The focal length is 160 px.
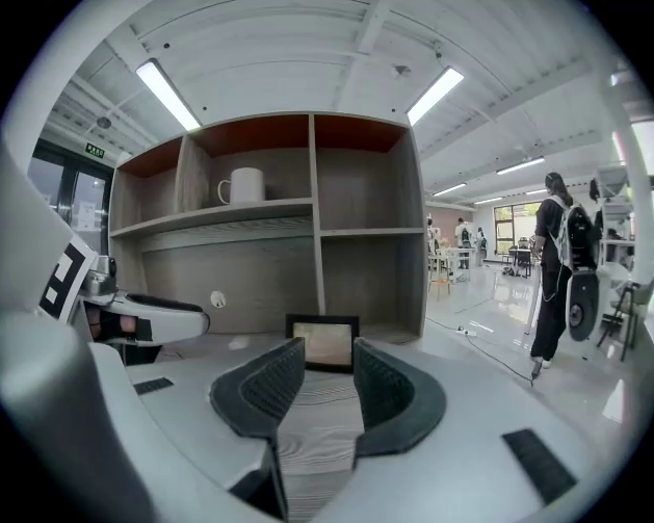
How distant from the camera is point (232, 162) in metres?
0.376

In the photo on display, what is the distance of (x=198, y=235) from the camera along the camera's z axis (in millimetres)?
371

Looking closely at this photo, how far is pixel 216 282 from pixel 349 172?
512 millimetres

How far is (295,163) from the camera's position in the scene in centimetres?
40.3

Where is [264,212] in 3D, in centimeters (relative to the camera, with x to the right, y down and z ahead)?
(-13.9, -10.9, 32.8)

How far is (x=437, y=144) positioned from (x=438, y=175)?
1.447 m

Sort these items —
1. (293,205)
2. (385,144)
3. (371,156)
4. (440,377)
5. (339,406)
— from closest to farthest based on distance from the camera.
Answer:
(440,377) < (339,406) < (293,205) < (385,144) < (371,156)

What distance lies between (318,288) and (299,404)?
0.210m

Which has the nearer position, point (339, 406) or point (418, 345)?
point (339, 406)

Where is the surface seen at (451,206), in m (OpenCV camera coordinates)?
(4.063, -1.808, 4.146)

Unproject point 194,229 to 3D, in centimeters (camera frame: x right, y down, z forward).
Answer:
(-37.5, -9.2, 36.5)

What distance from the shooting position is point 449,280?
284.3cm

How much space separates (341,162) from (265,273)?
39.3 centimetres

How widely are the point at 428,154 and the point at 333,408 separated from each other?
3.978 m

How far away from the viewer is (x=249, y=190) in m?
0.310

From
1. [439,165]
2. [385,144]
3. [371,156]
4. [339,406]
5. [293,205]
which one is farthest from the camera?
[439,165]

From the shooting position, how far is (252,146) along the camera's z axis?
358mm

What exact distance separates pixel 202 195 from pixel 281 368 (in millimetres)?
478

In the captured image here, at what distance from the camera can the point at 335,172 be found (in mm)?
421

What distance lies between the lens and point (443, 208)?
427.3 cm

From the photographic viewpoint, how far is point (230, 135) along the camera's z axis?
0.960ft

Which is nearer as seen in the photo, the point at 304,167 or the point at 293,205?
the point at 293,205

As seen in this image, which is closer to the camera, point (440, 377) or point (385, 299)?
point (440, 377)
